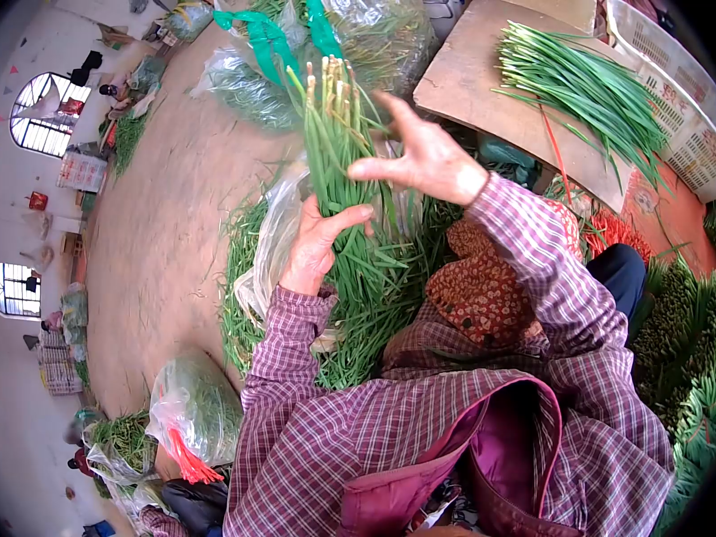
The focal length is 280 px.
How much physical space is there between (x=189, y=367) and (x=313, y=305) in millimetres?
874

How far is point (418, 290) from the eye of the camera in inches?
27.19

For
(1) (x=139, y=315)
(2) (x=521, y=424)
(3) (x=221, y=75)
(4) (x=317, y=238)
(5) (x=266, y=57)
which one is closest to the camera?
(2) (x=521, y=424)

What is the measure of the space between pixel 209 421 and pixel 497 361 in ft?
2.968

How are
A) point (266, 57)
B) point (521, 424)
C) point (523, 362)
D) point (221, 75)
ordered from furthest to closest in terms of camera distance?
1. point (221, 75)
2. point (266, 57)
3. point (523, 362)
4. point (521, 424)

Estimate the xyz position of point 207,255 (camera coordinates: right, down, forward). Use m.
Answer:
(-0.746, -0.067, 1.221)

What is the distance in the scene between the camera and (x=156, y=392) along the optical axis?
0.884m

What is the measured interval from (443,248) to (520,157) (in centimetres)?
30.6

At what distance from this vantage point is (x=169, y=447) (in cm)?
72.9

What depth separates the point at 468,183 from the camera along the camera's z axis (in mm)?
215

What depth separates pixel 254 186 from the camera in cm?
113.4

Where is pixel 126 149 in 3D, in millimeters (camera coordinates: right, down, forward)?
(-2896, -1535, 2316)

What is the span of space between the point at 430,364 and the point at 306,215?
284 millimetres

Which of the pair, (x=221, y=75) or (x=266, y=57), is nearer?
(x=266, y=57)

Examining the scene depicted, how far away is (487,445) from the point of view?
166 mm

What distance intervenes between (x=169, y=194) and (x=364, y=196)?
5.949 feet

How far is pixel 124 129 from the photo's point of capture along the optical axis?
2.331 m

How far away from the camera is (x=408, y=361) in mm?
421

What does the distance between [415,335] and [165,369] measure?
1.047 metres

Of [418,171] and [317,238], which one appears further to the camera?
[317,238]

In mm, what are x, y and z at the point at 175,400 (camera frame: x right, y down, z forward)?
(-603, 447, 697)

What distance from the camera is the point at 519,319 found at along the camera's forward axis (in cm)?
33.9
